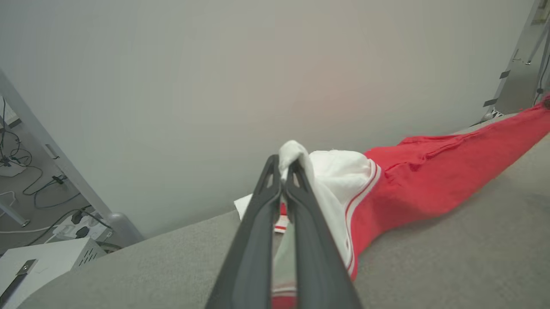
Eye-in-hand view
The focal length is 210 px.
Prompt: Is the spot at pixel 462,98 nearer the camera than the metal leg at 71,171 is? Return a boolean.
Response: False

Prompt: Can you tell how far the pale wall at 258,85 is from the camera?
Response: Looking through the camera, the pale wall at 258,85 is about 42.9 cm away.

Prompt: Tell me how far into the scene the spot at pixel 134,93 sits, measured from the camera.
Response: The camera depth at the spot at pixel 134,93 is 38.1 cm.

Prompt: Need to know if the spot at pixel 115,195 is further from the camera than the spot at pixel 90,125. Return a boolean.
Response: True

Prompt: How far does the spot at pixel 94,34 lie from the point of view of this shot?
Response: The range from the camera to the spot at pixel 94,34 is 32.5 cm.

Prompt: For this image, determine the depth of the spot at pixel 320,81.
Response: Measured from the camera, the spot at pixel 320,81 is 45.6 cm away.

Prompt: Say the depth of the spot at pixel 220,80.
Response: Measured from the camera, the spot at pixel 220,80 is 40.6 cm away.

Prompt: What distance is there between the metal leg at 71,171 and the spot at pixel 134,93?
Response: The distance from the metal leg at 71,171 to the spot at pixel 134,93 is 22.9 cm.

